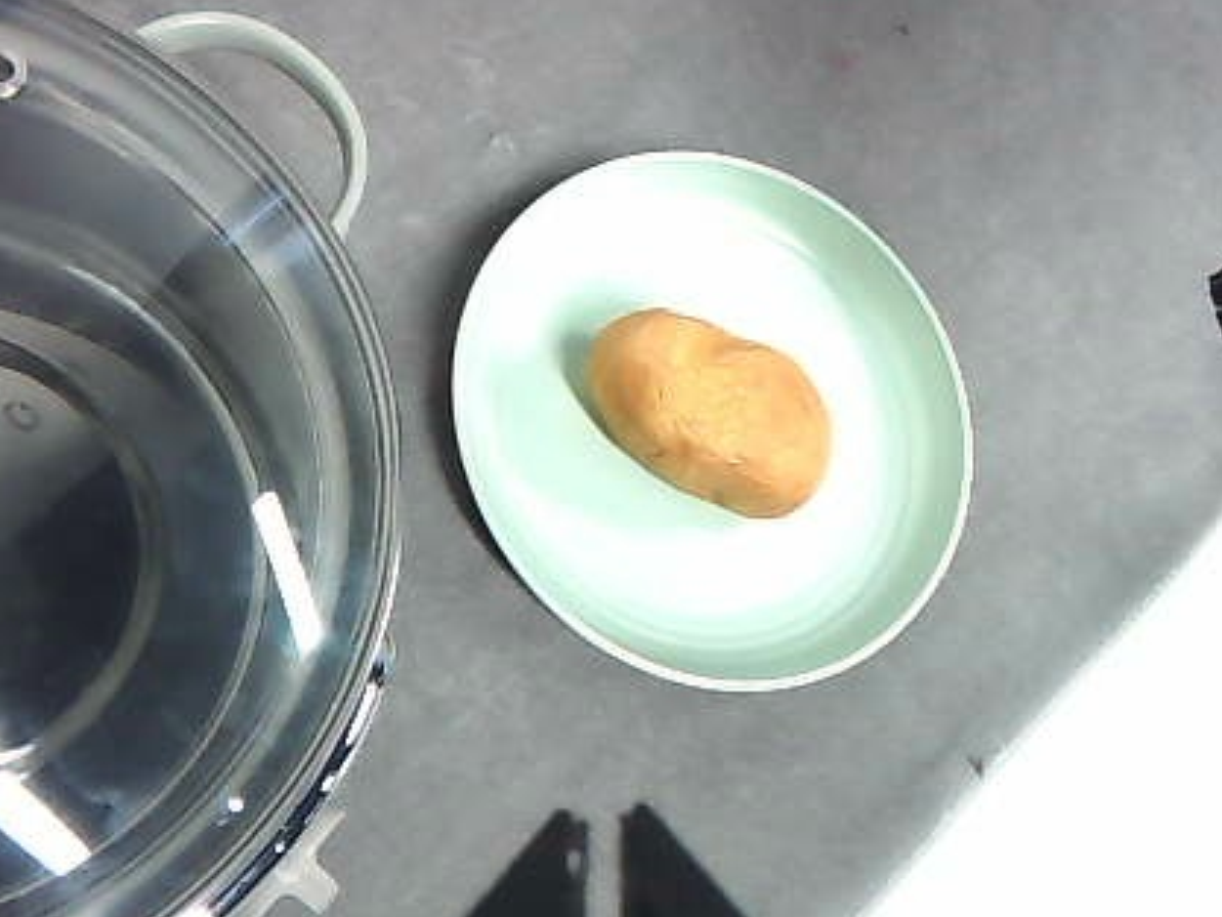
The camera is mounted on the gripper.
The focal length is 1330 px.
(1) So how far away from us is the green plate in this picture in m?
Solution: 0.488
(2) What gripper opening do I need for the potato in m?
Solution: 0.055
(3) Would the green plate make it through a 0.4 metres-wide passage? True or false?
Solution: true
